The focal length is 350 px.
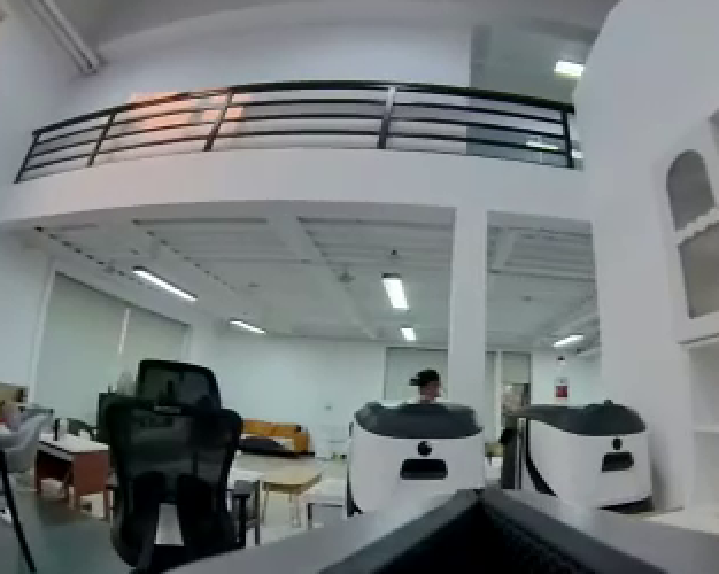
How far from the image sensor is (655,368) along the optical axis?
44.87 inches

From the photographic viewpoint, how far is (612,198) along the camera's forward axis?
66.19 inches

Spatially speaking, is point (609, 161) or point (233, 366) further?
point (233, 366)

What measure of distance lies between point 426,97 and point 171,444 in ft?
9.838

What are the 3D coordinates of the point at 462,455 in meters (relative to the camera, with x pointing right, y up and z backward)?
(0.335, -0.593, -1.088)

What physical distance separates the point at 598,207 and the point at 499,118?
1.261m

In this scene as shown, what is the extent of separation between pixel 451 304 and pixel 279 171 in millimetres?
1590

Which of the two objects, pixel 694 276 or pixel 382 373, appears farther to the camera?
pixel 382 373

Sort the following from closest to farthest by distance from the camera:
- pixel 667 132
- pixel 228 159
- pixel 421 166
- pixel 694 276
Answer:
pixel 694 276 < pixel 667 132 < pixel 421 166 < pixel 228 159

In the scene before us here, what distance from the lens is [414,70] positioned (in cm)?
300.4

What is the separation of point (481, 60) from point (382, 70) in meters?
1.053

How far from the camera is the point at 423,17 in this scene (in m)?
2.932

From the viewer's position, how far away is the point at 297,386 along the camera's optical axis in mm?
6099

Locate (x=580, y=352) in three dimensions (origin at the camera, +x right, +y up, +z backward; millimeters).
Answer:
(3287, -989, -4453)

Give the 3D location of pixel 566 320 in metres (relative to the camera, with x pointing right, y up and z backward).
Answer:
(2.879, -0.453, -4.272)

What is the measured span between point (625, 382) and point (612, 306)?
0.468 metres

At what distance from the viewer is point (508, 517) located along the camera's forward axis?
7.7 cm

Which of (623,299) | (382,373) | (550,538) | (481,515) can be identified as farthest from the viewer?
(382,373)

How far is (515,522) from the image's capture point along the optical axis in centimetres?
7.3

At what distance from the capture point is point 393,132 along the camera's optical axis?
2.759 meters

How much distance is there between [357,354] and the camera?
224.66 inches

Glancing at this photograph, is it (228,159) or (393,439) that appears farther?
(228,159)

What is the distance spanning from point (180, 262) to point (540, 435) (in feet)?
14.825
